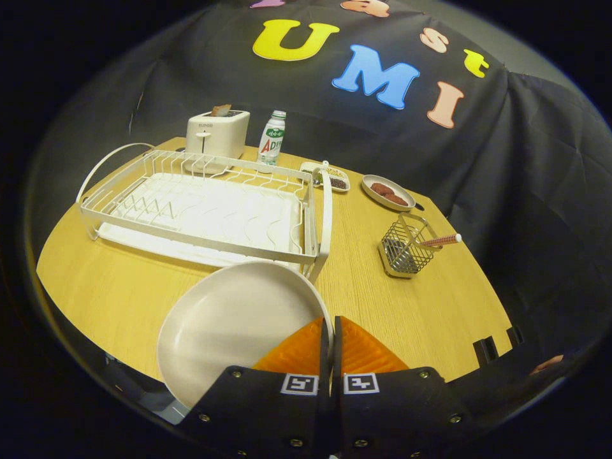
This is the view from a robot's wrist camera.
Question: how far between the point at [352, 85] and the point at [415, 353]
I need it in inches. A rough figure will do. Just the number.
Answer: 38

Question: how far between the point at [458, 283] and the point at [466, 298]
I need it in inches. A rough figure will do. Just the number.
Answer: 2

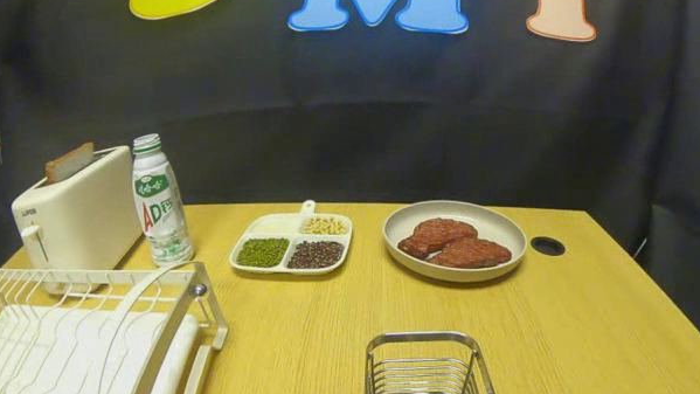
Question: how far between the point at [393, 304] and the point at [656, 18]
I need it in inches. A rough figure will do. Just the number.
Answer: 37

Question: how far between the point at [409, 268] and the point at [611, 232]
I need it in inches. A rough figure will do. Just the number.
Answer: 25

